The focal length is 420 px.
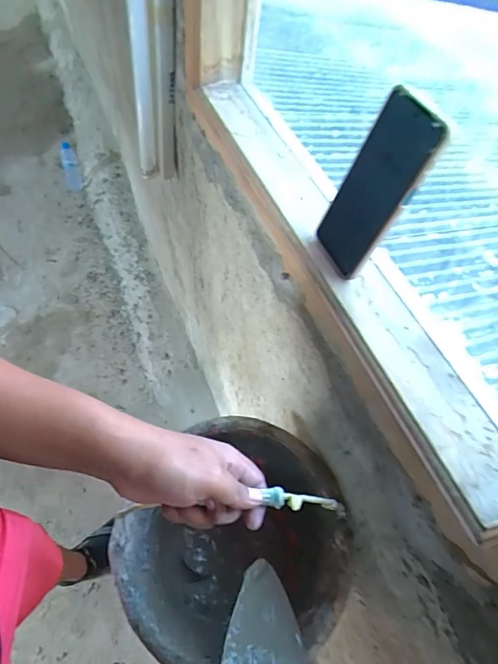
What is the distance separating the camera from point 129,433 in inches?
12.60

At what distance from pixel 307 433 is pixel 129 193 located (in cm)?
167.8

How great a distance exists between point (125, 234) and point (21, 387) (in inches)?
63.99

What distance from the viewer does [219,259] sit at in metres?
0.797

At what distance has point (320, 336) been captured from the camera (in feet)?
1.558

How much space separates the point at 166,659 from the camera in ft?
1.415

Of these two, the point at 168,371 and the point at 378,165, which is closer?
the point at 378,165

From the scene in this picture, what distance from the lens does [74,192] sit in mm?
2033

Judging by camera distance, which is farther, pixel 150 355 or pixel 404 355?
pixel 150 355

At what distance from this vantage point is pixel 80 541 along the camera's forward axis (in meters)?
1.197

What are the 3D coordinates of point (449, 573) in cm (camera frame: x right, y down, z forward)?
(17.4, 21.0, 36.0)

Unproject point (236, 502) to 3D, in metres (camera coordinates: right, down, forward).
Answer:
(-0.010, 0.137, 0.334)

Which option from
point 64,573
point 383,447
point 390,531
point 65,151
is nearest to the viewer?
point 383,447

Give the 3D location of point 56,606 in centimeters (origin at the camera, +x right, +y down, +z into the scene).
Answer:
(-51.8, 74.0, 111.6)

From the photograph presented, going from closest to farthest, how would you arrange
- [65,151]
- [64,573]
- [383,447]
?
[383,447], [64,573], [65,151]

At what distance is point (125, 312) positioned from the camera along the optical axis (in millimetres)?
1658

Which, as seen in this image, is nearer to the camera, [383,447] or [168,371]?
[383,447]

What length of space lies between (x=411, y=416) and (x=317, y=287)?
0.565 feet

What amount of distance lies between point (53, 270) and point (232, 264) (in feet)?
4.338

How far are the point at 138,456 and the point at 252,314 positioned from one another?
1.389 ft

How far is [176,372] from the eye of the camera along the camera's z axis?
1.485 m

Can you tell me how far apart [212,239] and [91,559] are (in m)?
0.904

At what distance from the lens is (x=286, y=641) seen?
16.23 inches
